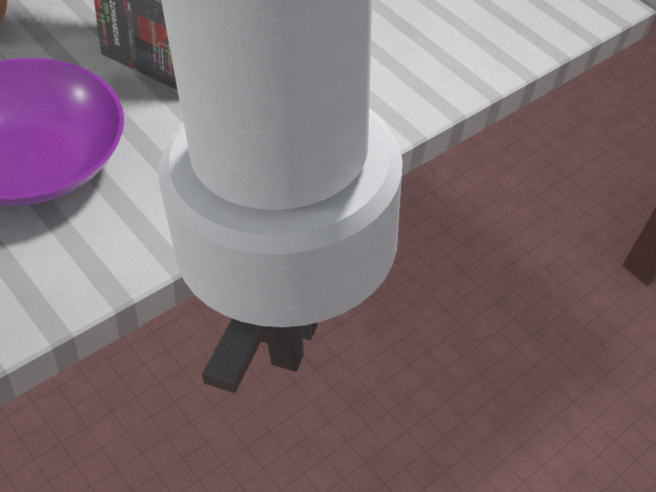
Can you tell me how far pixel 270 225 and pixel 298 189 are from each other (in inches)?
0.50

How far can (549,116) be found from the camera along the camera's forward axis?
191.3cm

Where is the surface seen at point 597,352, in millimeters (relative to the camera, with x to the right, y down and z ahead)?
(471, 186, 1531)

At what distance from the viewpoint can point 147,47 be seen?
0.628 m

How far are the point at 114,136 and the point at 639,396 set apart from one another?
1.173 meters

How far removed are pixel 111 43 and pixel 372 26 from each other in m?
0.210

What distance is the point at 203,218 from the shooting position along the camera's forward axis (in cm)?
23.1

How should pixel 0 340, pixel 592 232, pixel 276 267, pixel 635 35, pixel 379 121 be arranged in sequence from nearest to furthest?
pixel 276 267 < pixel 379 121 < pixel 0 340 < pixel 635 35 < pixel 592 232

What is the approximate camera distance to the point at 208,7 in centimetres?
18.6

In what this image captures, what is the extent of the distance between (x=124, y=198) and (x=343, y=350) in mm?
947

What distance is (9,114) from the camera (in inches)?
23.73

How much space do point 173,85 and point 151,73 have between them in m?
0.020

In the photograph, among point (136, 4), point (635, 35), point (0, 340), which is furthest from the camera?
point (635, 35)

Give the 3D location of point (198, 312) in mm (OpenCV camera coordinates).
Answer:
(-223, 115, 1506)

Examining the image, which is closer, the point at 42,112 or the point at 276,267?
the point at 276,267

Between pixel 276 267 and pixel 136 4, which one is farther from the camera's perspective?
pixel 136 4

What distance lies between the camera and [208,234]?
23.1 centimetres

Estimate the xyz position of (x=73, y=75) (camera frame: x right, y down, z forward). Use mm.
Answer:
(-175, -117, 601)

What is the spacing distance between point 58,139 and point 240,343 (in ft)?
1.290

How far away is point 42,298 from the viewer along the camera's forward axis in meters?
0.520

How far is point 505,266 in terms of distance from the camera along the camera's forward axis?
1633 millimetres

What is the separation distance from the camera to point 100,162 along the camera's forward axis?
1.790ft

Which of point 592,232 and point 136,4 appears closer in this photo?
point 136,4
